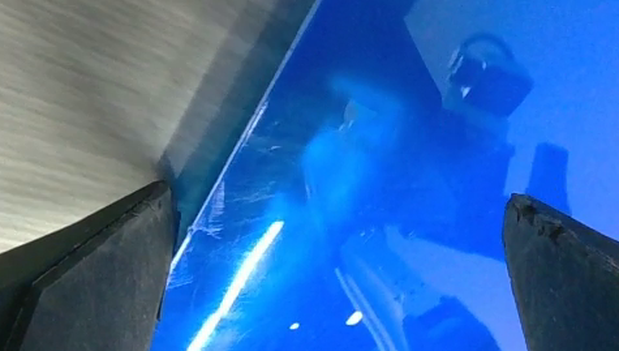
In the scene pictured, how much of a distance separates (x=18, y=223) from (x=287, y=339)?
0.099m

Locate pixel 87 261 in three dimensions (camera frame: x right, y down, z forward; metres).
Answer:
(-0.039, 0.015, 0.103)

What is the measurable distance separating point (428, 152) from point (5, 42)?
11.1 cm

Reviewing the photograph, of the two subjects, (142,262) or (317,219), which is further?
(317,219)

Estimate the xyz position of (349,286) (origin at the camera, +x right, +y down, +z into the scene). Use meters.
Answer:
(0.014, 0.038, 0.199)

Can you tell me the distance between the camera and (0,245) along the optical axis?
151mm

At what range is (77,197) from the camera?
0.485 feet

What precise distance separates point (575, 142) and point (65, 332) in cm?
16.1

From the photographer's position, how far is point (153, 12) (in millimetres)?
119

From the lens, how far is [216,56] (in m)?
0.131

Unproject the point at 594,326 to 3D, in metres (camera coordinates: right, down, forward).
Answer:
(0.048, 0.025, 0.093)

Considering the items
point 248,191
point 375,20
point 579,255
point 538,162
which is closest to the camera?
point 579,255

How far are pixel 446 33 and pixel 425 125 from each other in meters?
0.030

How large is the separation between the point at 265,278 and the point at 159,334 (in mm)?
37

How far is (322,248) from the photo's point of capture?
0.180m

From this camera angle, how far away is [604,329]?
8.9 centimetres

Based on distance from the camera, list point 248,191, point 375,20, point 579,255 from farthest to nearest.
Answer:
point 248,191 → point 375,20 → point 579,255

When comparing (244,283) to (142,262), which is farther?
(244,283)

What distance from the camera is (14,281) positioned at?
0.291 feet

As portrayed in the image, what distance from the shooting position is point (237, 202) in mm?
158

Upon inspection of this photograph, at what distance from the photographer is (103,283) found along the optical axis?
0.362 feet

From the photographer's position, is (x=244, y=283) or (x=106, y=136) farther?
(x=244, y=283)

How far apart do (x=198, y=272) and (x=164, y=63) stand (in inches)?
2.67
